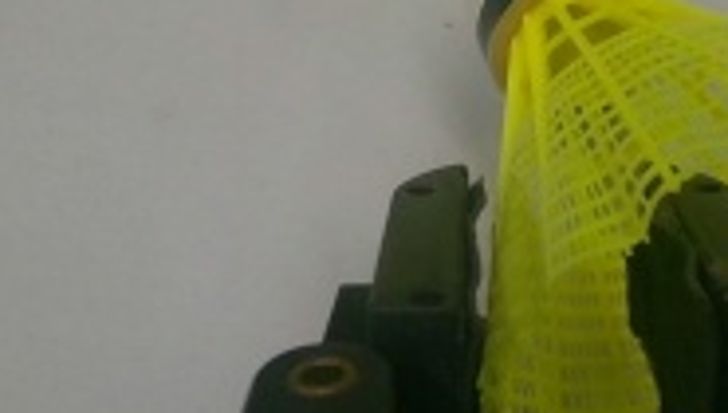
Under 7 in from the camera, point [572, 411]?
Yes.
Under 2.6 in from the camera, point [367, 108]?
No.
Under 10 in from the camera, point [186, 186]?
Yes.
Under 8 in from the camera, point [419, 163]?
Yes.
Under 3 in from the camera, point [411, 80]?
No.
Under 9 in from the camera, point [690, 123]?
Yes.
